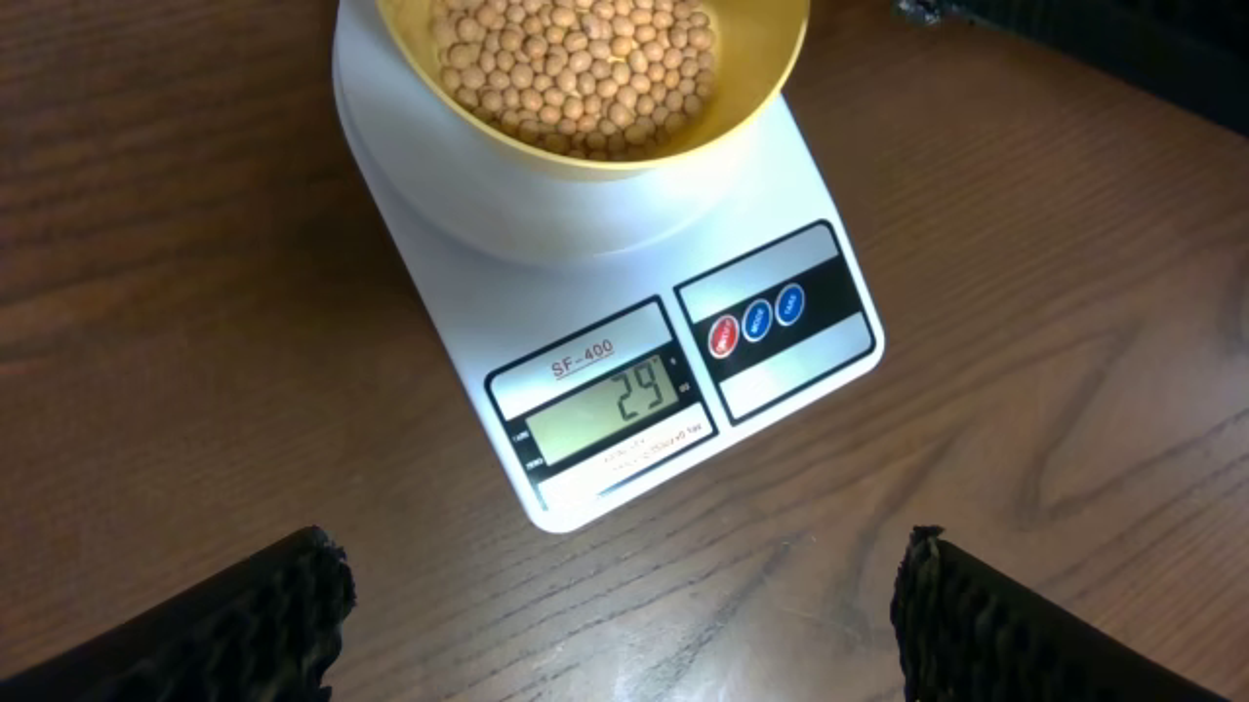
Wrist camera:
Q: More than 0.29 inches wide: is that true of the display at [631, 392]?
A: Yes
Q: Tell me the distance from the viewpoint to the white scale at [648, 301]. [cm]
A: Estimated at 22.5 centimeters.
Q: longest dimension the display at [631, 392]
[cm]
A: 5.2 centimeters.
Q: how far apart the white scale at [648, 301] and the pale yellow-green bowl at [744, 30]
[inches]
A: I get 3.7 inches.
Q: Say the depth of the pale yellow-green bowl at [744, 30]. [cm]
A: The camera is 20.2 centimeters from the pale yellow-green bowl at [744, 30].
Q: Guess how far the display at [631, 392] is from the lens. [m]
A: 0.225 meters from the camera.
